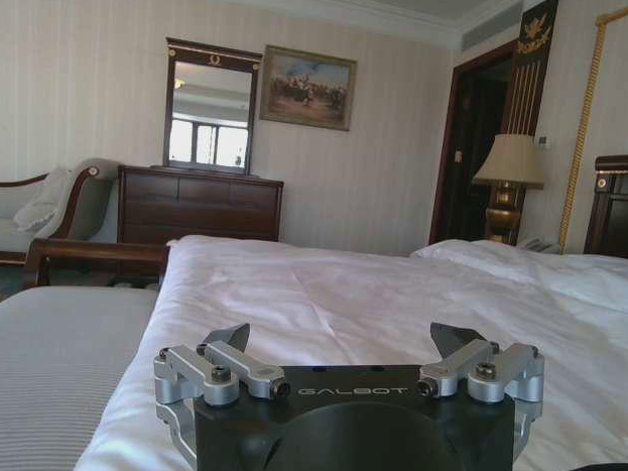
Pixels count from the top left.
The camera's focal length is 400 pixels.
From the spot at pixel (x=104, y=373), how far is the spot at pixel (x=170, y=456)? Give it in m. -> 0.55
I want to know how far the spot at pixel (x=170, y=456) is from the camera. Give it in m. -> 0.35
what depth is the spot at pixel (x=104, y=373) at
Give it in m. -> 0.81
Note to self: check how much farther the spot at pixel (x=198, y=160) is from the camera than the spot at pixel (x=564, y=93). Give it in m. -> 0.83
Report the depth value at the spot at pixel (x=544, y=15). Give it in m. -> 2.62
